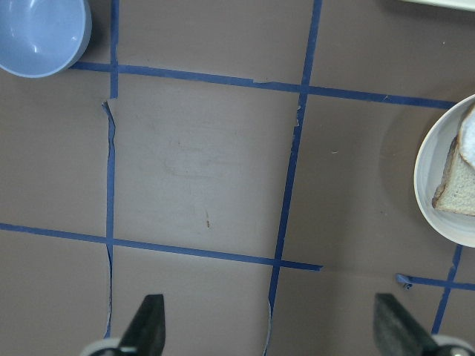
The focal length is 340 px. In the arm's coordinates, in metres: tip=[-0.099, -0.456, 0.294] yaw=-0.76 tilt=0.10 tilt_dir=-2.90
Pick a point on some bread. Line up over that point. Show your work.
Bread: at (454, 196)
Going straight down, the gripper lands at: (262, 178)
Error right in the image ≈ 0.239 m
Error up in the image ≈ -0.022 m
Image right, in the arm's axes = (cos(yaw), sin(yaw)) = (cos(-0.76), sin(-0.76)) = (0.725, -0.689)
Image up, in the arm's axes = (-sin(yaw), cos(yaw)) = (0.689, 0.725)
Move = error right × image right + error up × image up = 0.239 × (0.725, -0.689) + (-0.022) × (0.689, 0.725) = (0.158, -0.181) m
Target = tip + move = (-0.099, -0.456) + (0.158, -0.181) = (0.059, -0.637) m
Length of the move = √(0.158² + (-0.181)²) = 0.240 m
Lined up before the move (within 0.02 m)? 0.240 ≥ 0.02, so no
